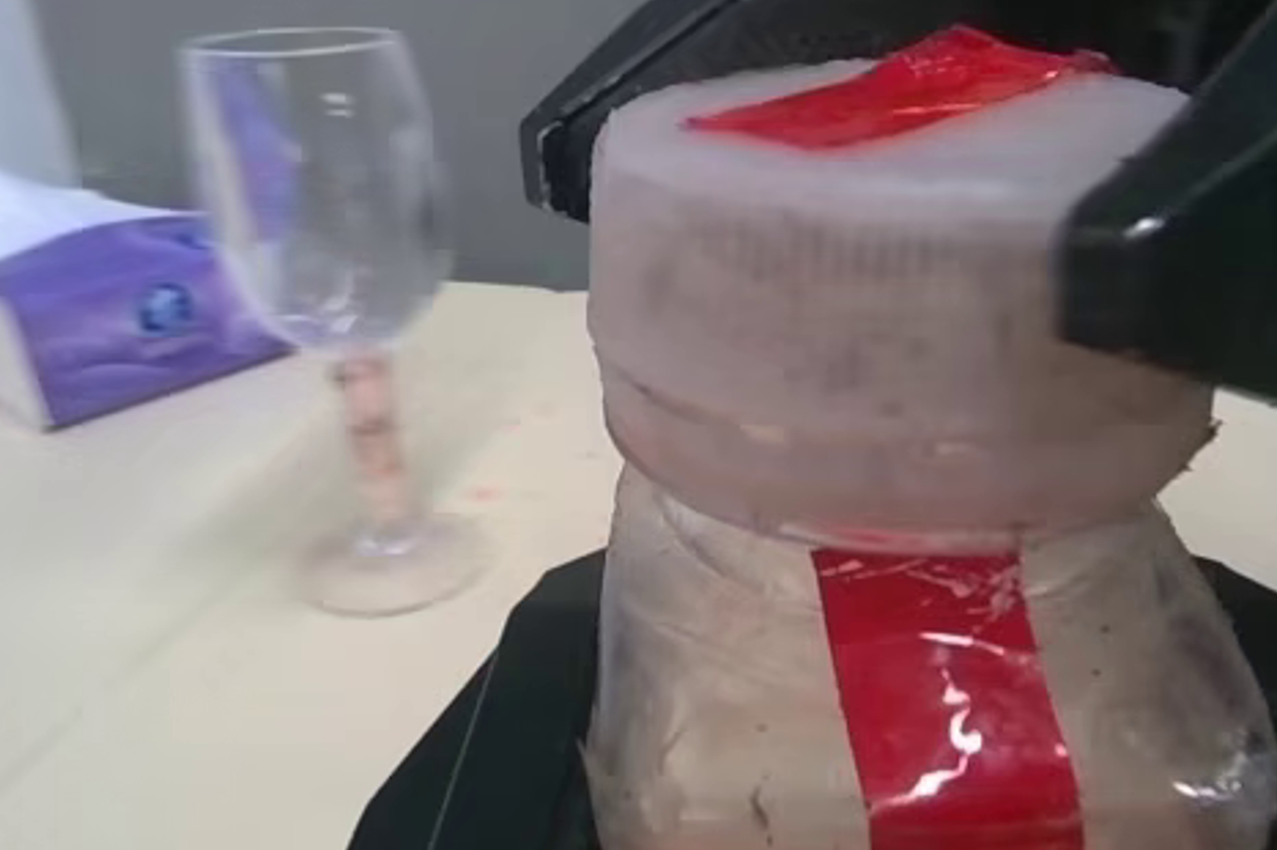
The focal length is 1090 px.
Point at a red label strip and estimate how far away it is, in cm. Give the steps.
Location: (957, 741)
Opposite edges: (872, 848), (1081, 820)
Size in the image = √((1081 - 872)² + (848 - 820)²) = 211 px
True size ≈ 1.1 cm
Depth = focal length × true size / size in the image = 1090 × 1.1 / 211 = 5.7 cm
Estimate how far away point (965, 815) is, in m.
0.057
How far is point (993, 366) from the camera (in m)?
0.056
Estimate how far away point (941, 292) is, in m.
0.054
